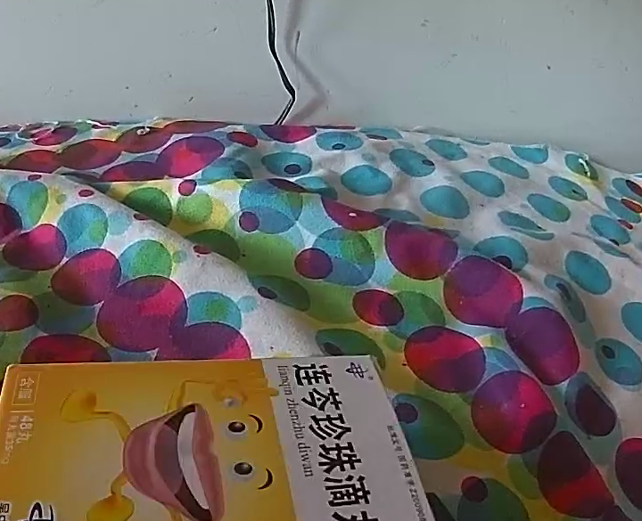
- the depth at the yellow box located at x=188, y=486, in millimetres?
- around 83mm
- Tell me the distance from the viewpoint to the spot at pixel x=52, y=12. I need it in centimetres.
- around 18.3cm
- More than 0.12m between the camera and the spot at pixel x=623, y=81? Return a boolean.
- true
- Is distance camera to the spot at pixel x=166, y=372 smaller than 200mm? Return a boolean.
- true
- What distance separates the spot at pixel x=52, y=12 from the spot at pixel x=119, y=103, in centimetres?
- around 5.1cm
